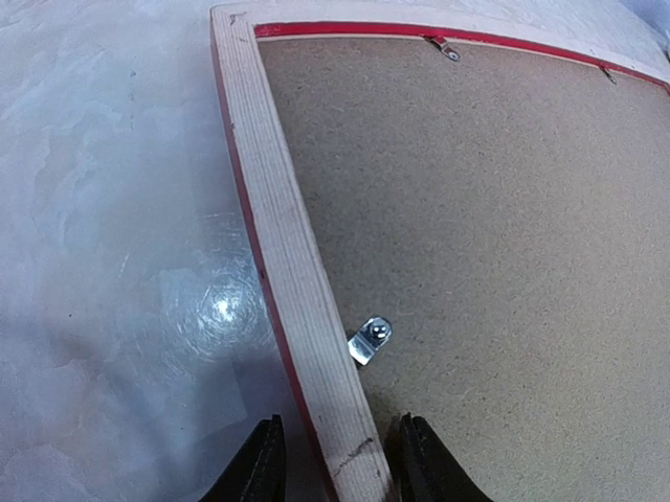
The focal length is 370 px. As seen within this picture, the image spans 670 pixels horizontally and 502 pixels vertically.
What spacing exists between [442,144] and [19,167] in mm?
163

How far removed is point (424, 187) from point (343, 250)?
1.51 inches

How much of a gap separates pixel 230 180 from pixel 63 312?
7.0 cm

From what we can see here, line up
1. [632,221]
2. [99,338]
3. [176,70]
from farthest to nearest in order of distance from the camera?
[632,221] → [176,70] → [99,338]

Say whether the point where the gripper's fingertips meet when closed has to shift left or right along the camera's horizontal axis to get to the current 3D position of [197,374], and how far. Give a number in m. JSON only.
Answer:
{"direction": "left", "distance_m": 0.041}

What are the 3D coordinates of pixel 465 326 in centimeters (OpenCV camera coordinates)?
(4.2, 2.5, 11.5)

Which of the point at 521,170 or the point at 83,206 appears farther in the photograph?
the point at 521,170

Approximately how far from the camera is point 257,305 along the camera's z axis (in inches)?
4.26

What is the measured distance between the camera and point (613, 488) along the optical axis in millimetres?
110

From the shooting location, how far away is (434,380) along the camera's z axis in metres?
0.11

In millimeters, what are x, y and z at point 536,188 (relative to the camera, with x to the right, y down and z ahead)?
(85, -27, 140)

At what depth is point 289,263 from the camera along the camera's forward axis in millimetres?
97

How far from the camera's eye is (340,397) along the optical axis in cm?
8.9

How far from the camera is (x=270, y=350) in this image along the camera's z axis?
105 mm

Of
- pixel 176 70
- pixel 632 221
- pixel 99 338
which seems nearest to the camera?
pixel 99 338

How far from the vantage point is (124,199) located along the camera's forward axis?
107 millimetres

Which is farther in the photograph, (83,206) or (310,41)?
(310,41)

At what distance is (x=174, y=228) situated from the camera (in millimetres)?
109

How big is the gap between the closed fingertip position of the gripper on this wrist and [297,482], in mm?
22

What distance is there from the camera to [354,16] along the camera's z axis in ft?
0.46

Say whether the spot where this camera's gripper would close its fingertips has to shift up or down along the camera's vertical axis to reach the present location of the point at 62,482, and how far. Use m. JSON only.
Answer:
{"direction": "down", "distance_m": 0.020}

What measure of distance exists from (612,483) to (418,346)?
0.13m

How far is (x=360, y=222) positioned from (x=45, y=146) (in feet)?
0.40

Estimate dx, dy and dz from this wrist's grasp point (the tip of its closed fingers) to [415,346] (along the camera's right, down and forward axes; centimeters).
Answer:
(2.3, -2.2, 1.5)

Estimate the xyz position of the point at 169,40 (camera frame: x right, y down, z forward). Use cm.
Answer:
(-7.2, -9.1, 13.0)

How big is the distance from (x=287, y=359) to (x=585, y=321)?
12.2 centimetres

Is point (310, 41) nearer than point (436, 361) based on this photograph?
No
